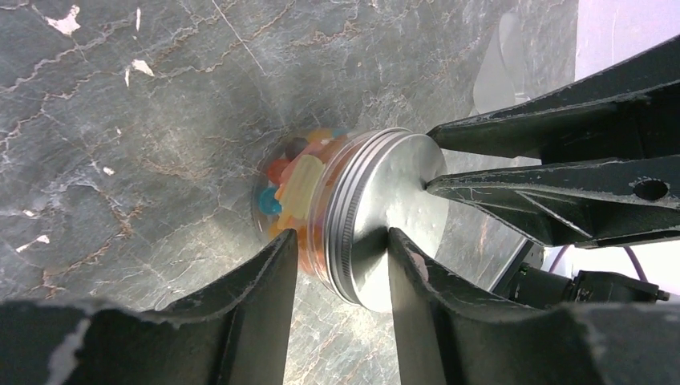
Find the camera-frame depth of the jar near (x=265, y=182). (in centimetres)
Its depth is about 18.1 cm.
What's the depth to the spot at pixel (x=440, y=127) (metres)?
Looks like 0.162 m.
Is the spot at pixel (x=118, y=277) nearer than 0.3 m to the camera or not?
yes
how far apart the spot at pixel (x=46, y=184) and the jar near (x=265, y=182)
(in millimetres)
Roughly 87 mm in a straight line.
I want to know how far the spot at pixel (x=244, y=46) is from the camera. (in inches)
About 6.3 in from the camera.
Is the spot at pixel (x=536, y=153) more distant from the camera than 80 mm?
yes
